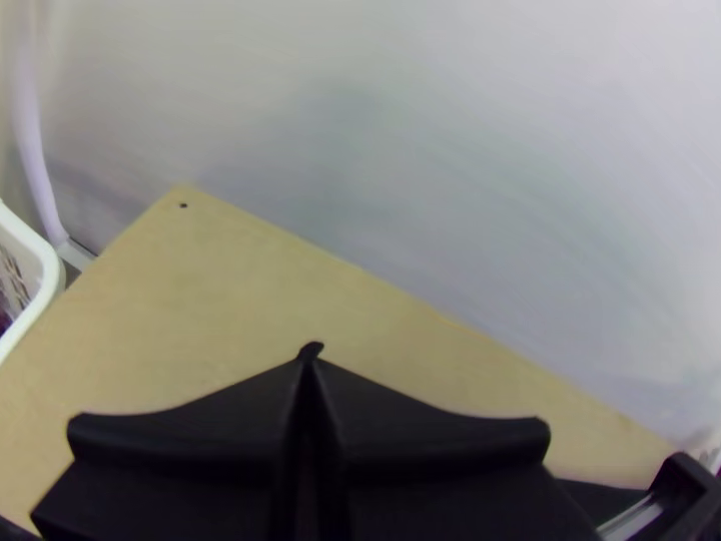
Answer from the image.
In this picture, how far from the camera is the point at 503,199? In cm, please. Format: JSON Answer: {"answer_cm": 30.1}
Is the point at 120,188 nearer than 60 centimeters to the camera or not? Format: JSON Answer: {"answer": true}
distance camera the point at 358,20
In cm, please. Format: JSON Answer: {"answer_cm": 22.1}
